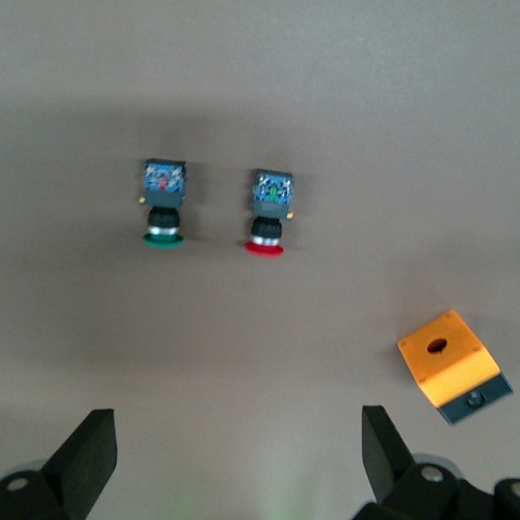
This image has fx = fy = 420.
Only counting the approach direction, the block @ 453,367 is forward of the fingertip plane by 22.0 cm.
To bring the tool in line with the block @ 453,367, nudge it right.
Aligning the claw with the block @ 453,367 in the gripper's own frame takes 18.8 cm to the right and 6.6 cm down.
